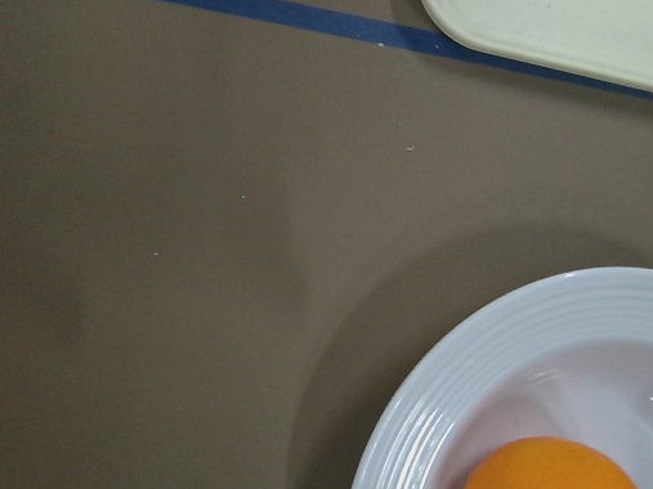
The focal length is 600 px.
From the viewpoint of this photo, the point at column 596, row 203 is 26 cm away.
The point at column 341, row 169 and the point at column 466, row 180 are 5 cm apart.
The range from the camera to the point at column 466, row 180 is 26 cm.
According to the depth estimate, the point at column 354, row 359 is 25 cm from the camera.
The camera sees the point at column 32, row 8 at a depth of 23 cm.
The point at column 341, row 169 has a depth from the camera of 25 cm.
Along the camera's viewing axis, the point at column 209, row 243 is 24 cm out.
